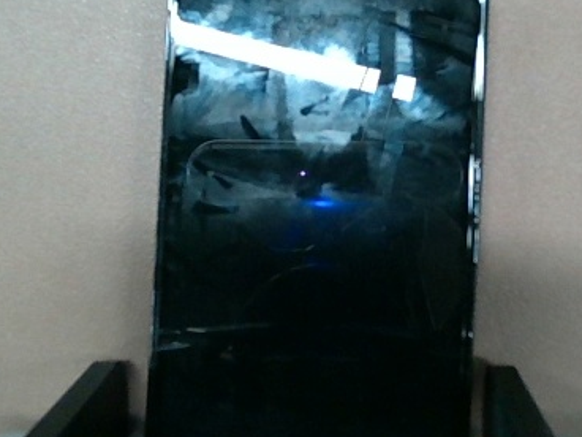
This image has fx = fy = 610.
My fingers reach the black phone at 315,250 once I move 0.3 cm to the right, 4.3 cm up and 2.6 cm back.
